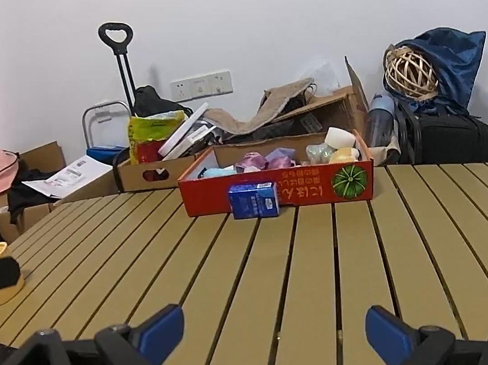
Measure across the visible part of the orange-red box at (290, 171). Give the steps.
Real size ≈ 31.9 cm
Endpoints: (178, 182), (373, 163)
Size in the image = √((373 − 178)² + (182 − 163)²) = 196 px
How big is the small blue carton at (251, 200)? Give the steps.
Real size ≈ 7.5 cm
Endpoints: (229, 202), (277, 199)
Size in the image = √((277 − 229)² + (202 − 199)²) = 48 px
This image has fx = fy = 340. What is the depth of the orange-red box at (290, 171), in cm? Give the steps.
Distance = focal length × real size ÷ size in the image = 340 × 31.9 ÷ 196 = 55.3 cm
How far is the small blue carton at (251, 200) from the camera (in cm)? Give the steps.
Distance = focal length × real size ÷ size in the image = 340 × 7.5 ÷ 48 = 53.1 cm
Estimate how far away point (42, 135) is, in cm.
137.9
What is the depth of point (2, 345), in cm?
31.9
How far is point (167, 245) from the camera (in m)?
0.50
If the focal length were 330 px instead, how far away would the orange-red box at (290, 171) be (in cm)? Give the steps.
Distance = focal length × real size ÷ size in the image = 330 × 31.9 ÷ 196 = 53.7 cm
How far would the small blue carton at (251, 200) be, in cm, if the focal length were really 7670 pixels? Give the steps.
Distance = focal length × real size ÷ size in the image = 7670 × 7.5 ÷ 48 = 1198.4 cm
